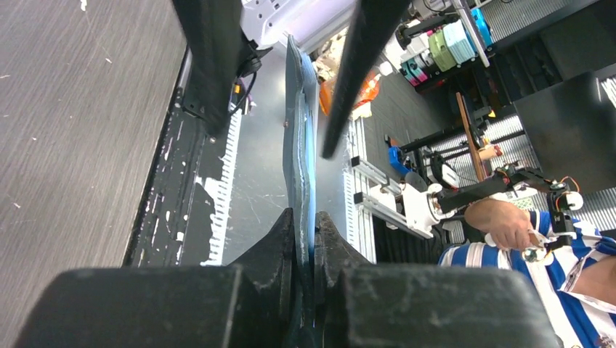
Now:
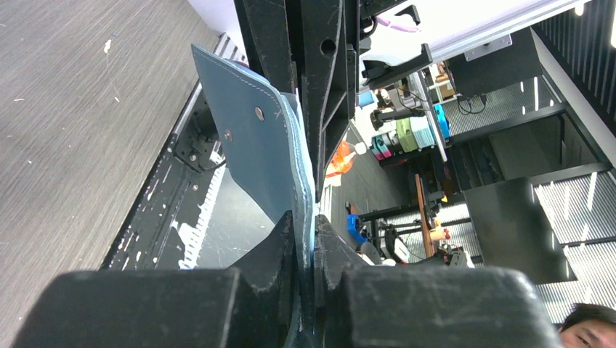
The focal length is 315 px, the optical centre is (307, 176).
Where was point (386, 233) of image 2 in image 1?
[431, 160]
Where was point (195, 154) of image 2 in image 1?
[205, 105]
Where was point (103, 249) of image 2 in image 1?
[130, 213]
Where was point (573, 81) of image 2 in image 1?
out of view
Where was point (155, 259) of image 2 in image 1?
[185, 217]
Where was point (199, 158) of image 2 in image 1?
[211, 108]
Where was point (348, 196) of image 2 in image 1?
[385, 128]
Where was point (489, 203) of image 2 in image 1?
[545, 110]
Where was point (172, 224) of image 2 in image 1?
[196, 180]
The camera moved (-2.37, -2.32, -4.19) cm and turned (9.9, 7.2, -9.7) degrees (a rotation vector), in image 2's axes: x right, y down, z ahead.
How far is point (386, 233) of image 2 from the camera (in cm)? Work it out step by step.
Same point in image 1: (431, 160)
Lens distortion: small
Without the rotation = (431, 160) rotated by (-9.9, -7.2, 9.7) degrees = (385, 231)
Parallax in y = 231 - 233 = -2 px, too small to triangulate
Depth by eye ~ 418.7 cm
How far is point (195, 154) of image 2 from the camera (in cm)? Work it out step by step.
Same point in image 1: (205, 105)
Lens distortion: small
Without the rotation = (205, 105) rotated by (-9.9, -7.2, 9.7) degrees = (172, 139)
Parallax in x = 172 - 195 = -23 px
Pixels from centre = 172 - 307 = -135 px
Depth = (focal length * move right - pixels from centre * move ahead) / parallax = (315 * (-2.37) - (-135) * (-4.19)) / (-23) = (-746.55 - 565.65) / (-23) = -1312.2 / (-23) = 57.1 cm
